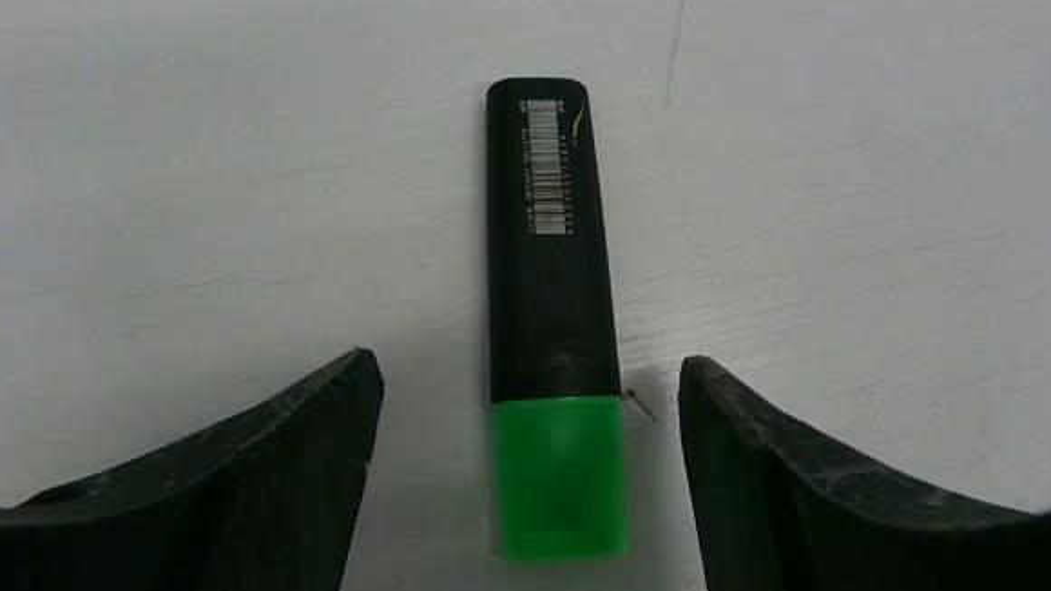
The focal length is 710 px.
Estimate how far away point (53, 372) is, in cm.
14.8
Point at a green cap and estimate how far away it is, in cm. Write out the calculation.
Location: (562, 506)
Edge pixels: (556, 400), (567, 559)
Span in pixels = sqrt((567 - 556)^2 + (559 - 400)^2) = 159 px
Real span ≈ 3.1 cm
Distance = focal length * real span / span in pixels = 710 * 3.1 / 159 = 13.8 cm
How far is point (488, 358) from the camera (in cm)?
16.0
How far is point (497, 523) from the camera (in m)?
0.153
